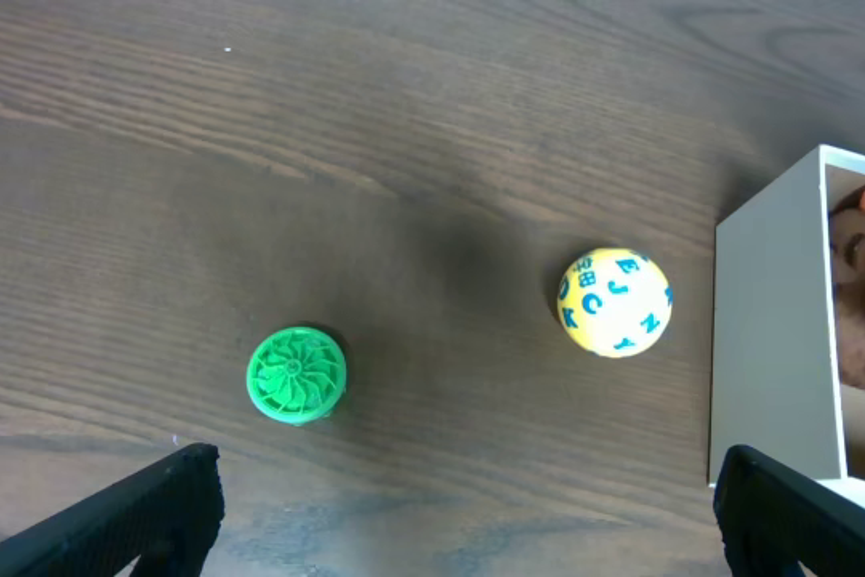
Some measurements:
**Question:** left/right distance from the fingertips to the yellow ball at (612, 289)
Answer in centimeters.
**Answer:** About 8.2 cm right, I think.

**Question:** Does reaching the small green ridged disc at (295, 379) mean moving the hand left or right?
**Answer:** Left, as far as I can tell.

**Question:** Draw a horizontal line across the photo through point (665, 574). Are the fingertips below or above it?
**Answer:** In the photo, the fingertips are above point (665, 574).

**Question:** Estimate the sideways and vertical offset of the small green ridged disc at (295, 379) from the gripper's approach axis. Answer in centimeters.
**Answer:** The gripper should go 8.8 cm left and 9.2 cm down.

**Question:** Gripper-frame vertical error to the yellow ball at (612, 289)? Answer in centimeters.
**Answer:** The up/down move of the end effector in its own frame that lines it up with the yellow ball at (612, 289) is 5.3 cm down.

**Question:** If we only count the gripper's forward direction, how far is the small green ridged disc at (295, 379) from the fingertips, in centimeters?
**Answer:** About 15.6 cm.

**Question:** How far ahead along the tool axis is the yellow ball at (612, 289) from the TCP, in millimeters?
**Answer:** 184 mm.

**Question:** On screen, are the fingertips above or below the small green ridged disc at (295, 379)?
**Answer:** The fingertips appear below the small green ridged disc at (295, 379) in the picture.

